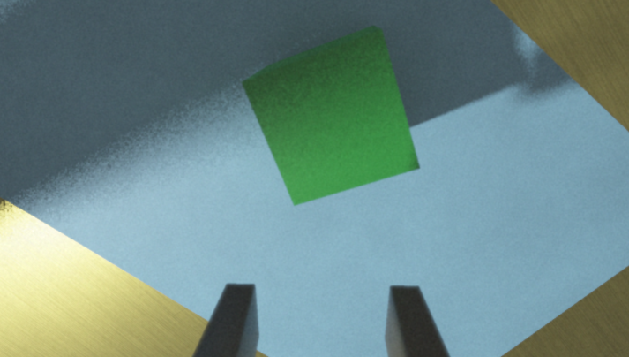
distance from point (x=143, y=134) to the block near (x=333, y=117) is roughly 10.9 cm
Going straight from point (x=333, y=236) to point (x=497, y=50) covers 11.6 cm.
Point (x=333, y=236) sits 20.5 cm from the camera.
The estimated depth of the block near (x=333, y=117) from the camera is 13.1 cm.
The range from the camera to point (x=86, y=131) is 19.3 cm.
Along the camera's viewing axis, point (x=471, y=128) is 17.7 cm out.
